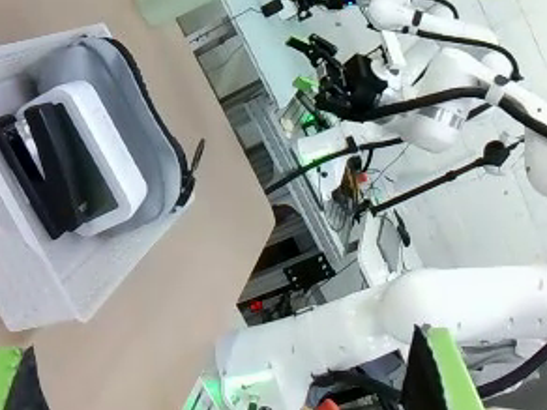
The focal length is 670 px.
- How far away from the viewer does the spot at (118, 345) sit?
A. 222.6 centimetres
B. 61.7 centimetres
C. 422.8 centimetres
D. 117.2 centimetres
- B
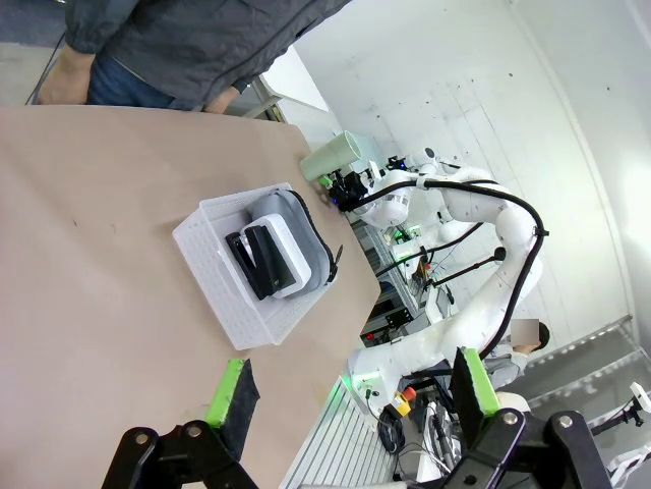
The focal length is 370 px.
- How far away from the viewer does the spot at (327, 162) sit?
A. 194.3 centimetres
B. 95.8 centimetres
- B
